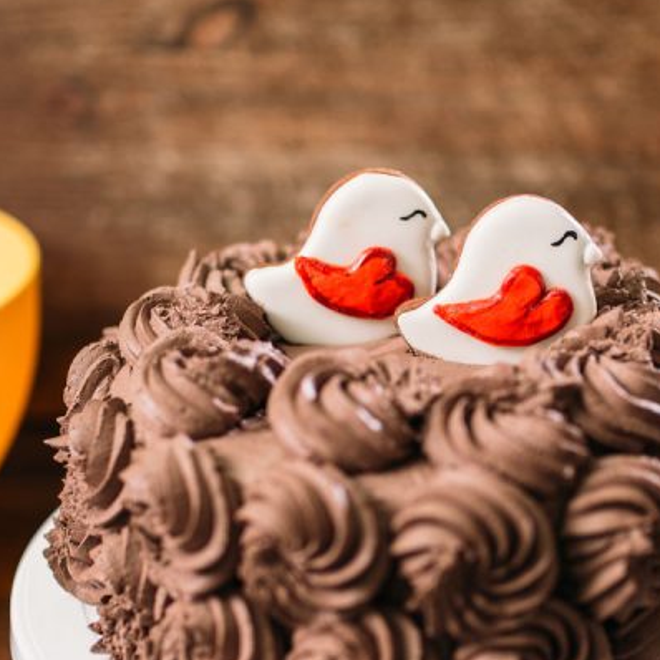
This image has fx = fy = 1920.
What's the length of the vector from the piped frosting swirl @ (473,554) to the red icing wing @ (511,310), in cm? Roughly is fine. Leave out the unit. 11
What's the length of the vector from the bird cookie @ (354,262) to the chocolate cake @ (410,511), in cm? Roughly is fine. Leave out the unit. 13
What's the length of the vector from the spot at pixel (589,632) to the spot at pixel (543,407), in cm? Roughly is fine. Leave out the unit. 7
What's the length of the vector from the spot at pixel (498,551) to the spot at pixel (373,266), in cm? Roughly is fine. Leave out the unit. 14
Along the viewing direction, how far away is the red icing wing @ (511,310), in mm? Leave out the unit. 650
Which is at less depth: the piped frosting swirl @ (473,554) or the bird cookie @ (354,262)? piped frosting swirl
